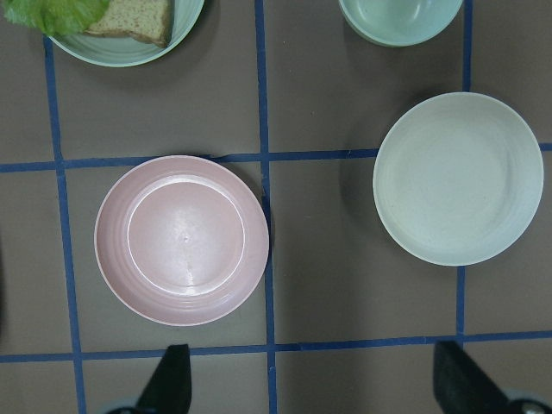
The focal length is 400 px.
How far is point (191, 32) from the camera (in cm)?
46.3
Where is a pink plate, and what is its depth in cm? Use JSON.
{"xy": [181, 239], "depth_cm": 49.2}
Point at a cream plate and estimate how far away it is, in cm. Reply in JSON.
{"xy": [457, 178], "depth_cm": 48.4}
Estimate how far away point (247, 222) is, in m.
0.490
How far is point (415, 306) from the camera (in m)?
0.510
